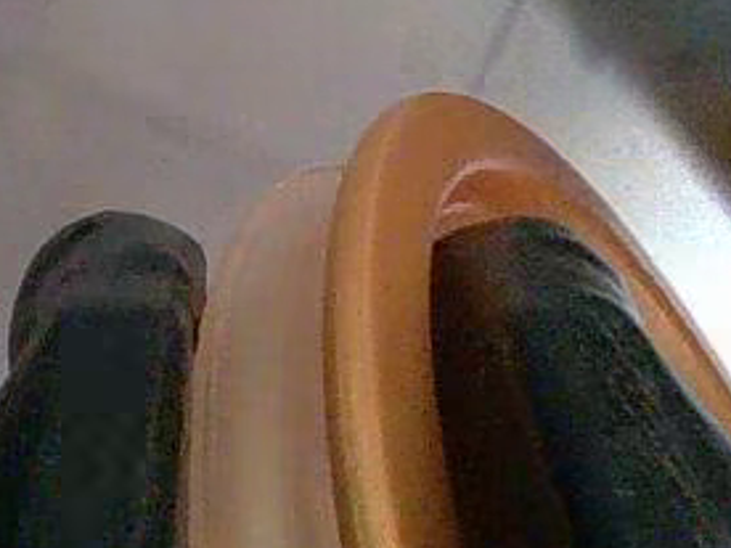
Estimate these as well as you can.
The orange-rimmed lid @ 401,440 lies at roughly 74 mm from the camera.
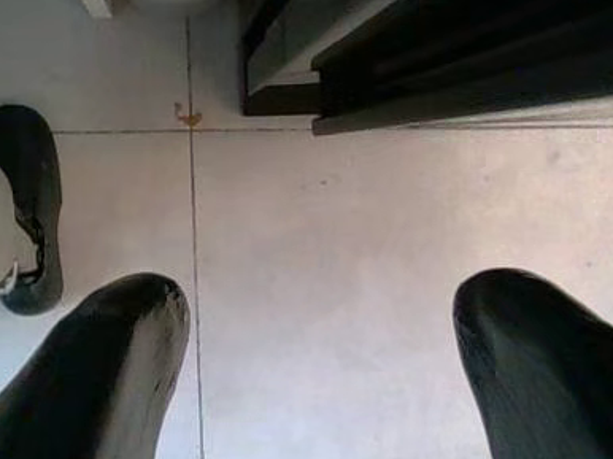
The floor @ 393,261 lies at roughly 697 mm from the camera.
